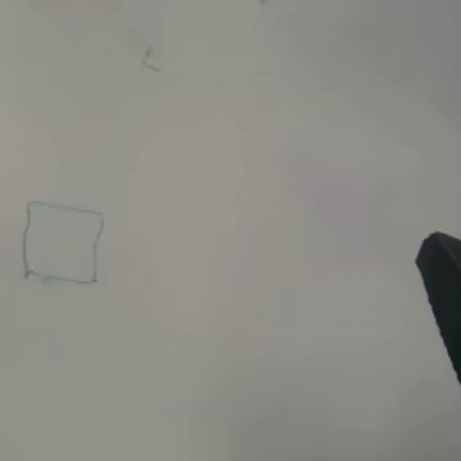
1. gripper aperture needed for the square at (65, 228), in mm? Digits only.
48
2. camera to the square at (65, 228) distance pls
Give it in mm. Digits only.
386
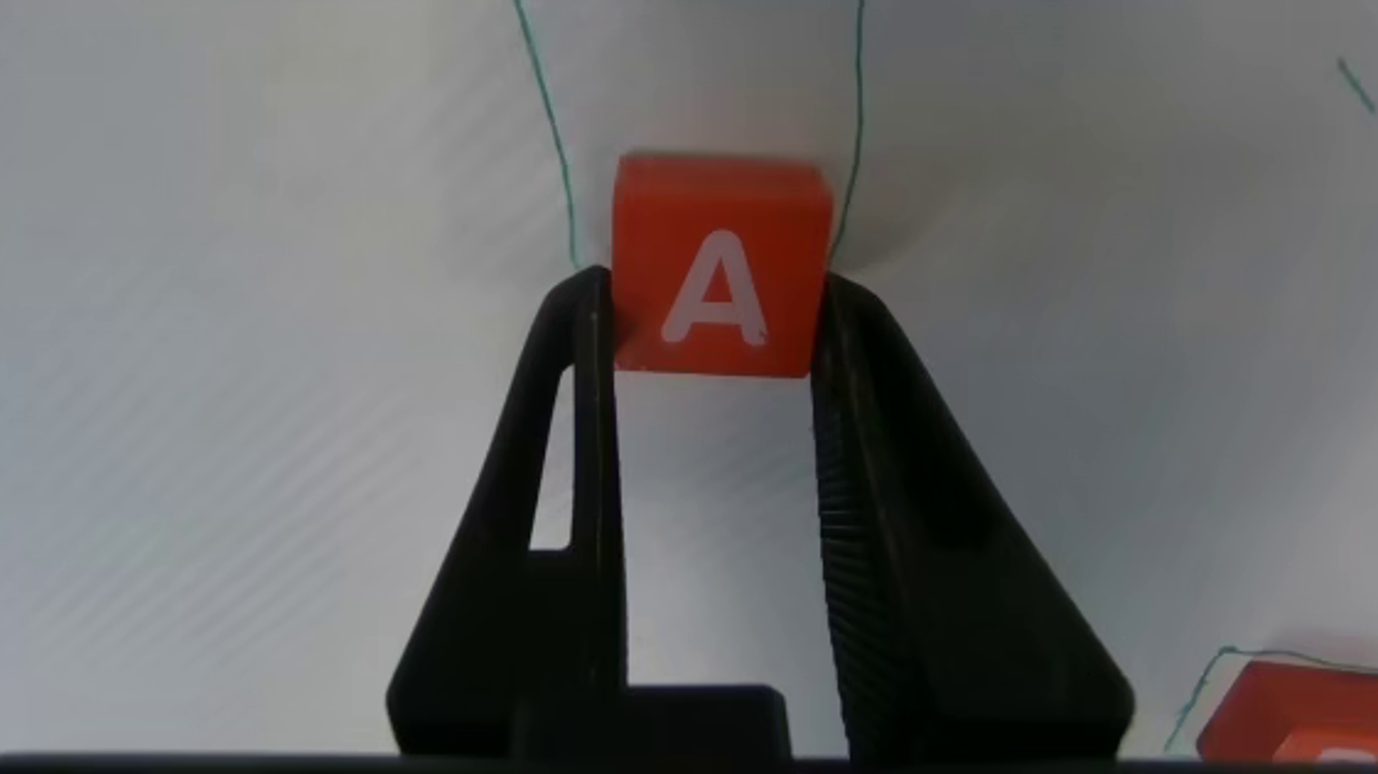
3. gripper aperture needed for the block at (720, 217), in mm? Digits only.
29
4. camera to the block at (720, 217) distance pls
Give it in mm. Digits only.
106
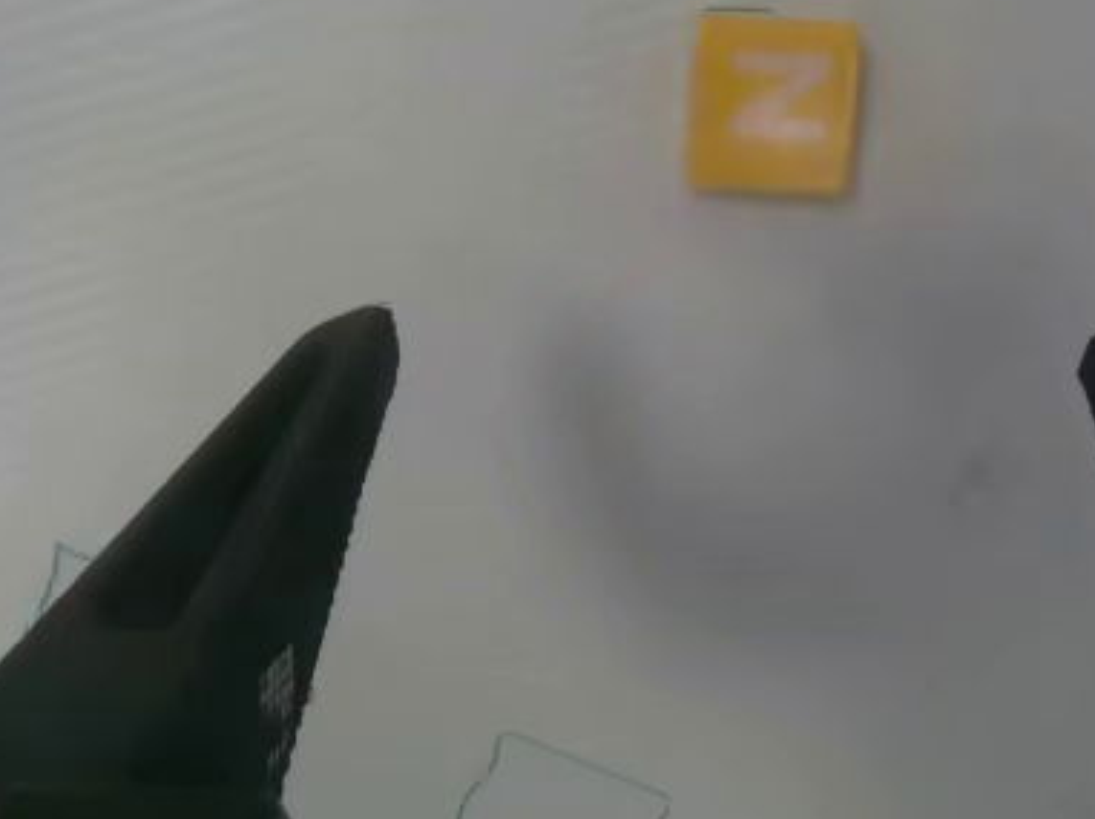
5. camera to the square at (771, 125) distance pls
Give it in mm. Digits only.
168
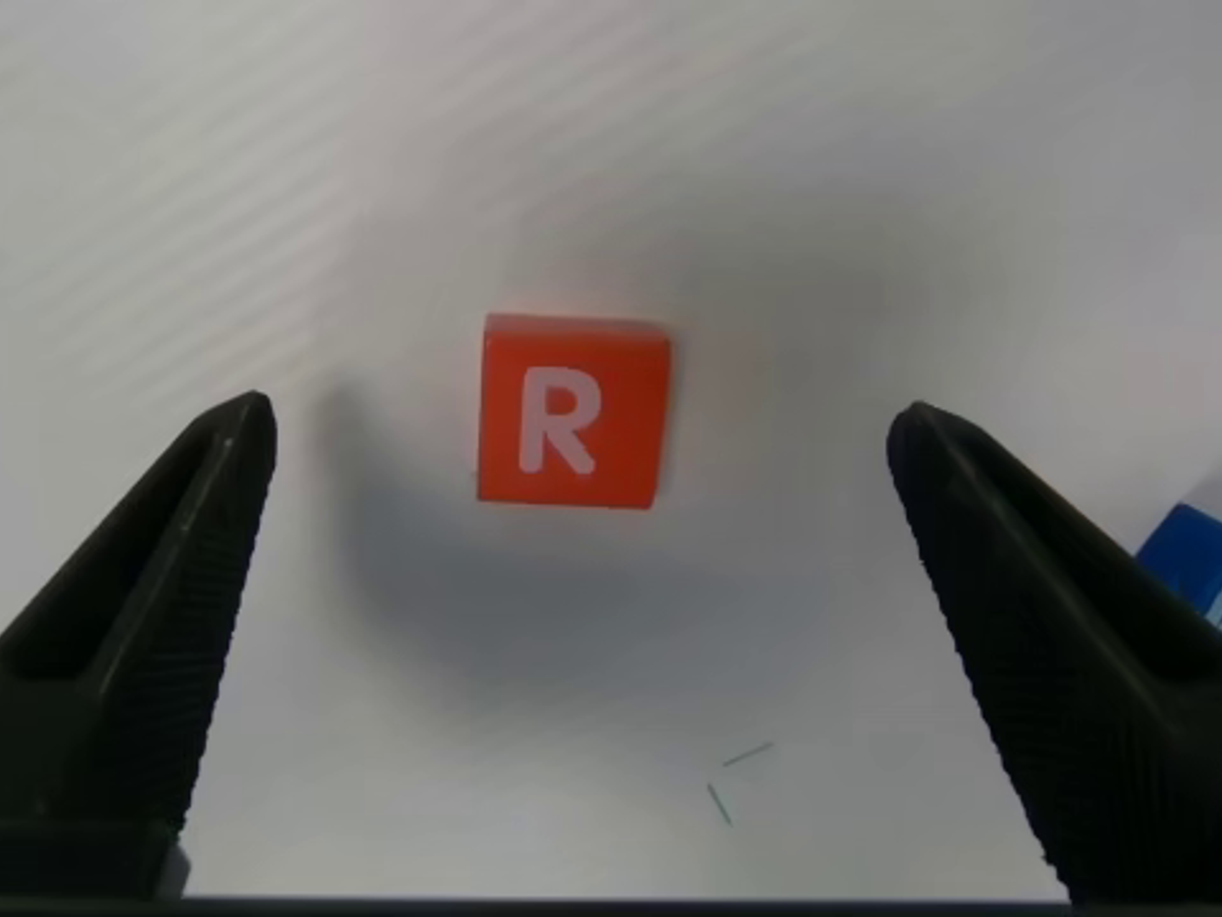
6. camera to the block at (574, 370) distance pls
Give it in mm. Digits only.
128
